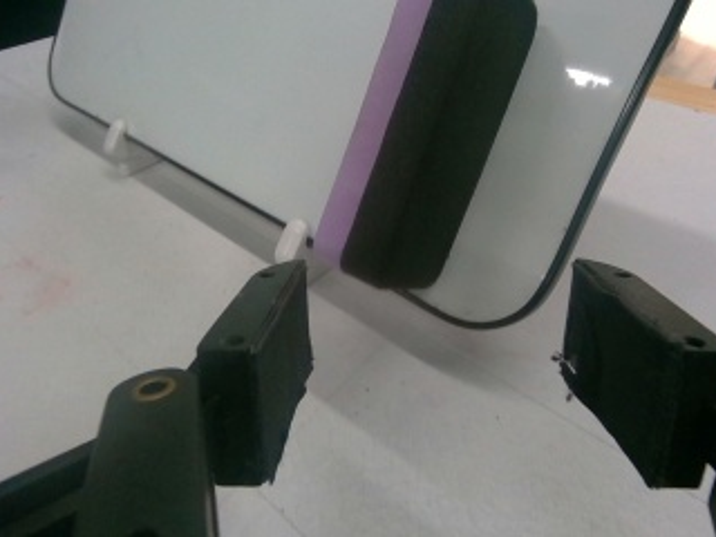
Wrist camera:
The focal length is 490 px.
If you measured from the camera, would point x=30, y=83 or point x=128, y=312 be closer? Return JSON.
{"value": "point x=128, y=312"}
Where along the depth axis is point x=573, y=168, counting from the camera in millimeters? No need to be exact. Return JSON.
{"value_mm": 163}
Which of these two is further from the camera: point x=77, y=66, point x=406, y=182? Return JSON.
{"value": "point x=77, y=66"}
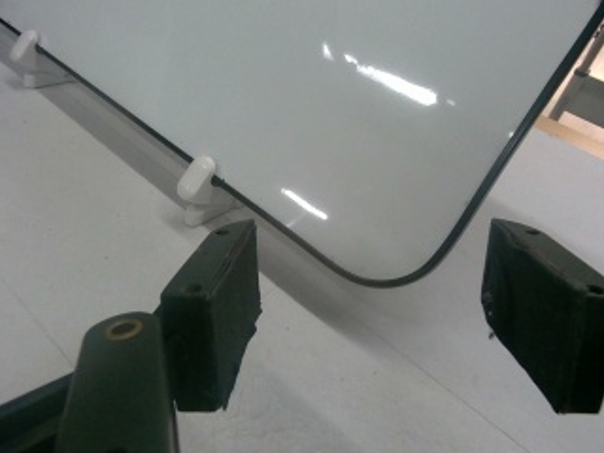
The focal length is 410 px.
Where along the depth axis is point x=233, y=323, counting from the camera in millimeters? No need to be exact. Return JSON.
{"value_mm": 82}
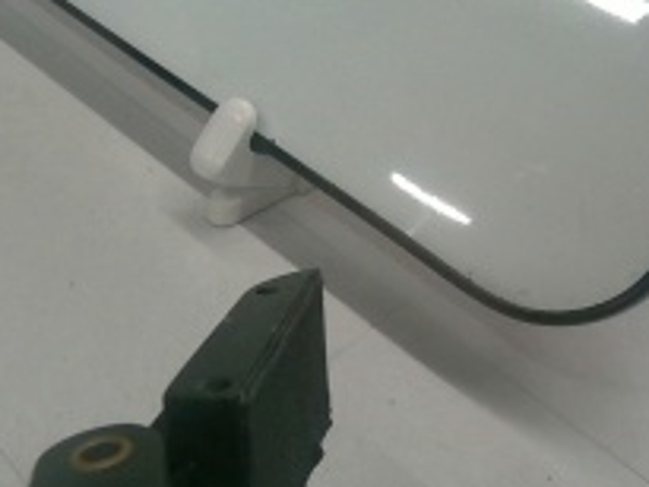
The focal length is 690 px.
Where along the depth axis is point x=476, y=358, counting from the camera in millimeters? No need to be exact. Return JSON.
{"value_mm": 171}
